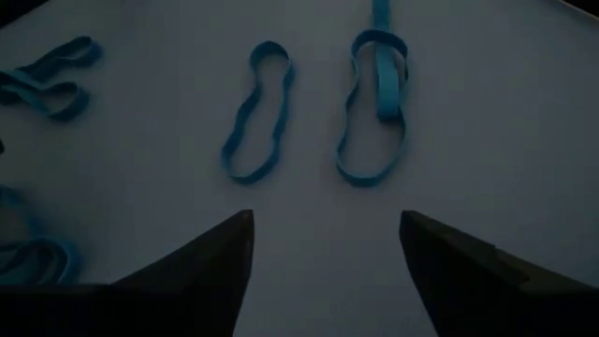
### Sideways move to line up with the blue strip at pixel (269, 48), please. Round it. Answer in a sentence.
The side offset from the fingertips to the blue strip at pixel (269, 48) works out to 5 cm to the left.

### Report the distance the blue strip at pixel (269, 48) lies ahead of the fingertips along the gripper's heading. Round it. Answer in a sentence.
Measured along the approach axis, the fingertips are short of the blue strip at pixel (269, 48) by 24 cm.

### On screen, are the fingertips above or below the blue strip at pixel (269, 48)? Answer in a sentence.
In the image, the fingertips are below the blue strip at pixel (269, 48).

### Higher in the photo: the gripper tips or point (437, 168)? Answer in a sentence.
Point (437, 168) is higher in the photo.

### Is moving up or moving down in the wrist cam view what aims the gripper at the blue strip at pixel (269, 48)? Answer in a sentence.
Pointing the TCP at the blue strip at pixel (269, 48) means moving it in the image up.

